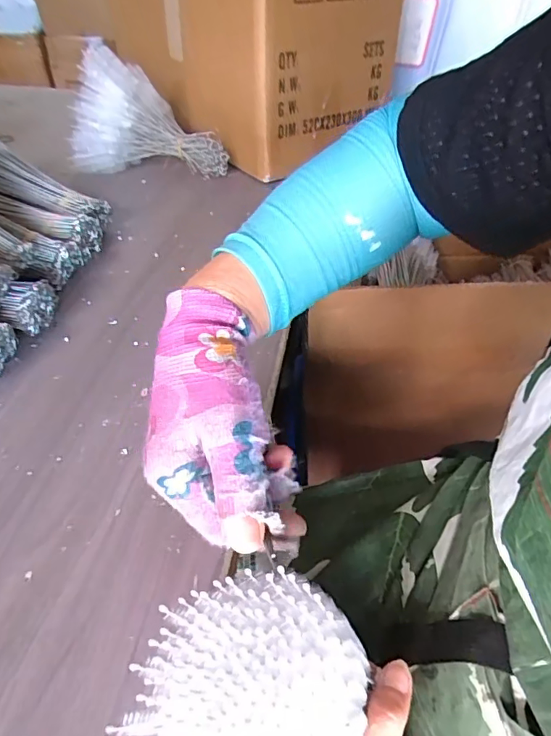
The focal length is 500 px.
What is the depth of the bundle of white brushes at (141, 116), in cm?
73.7
